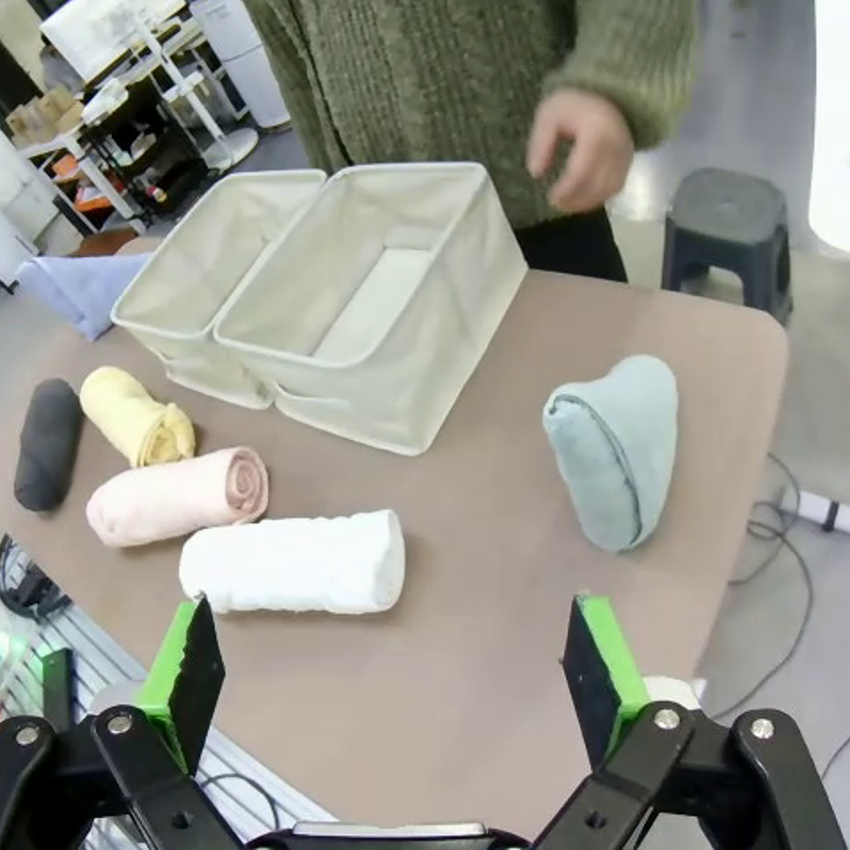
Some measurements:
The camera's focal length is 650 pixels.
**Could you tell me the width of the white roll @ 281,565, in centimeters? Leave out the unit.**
8.3

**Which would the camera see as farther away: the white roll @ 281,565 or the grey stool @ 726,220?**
grey stool

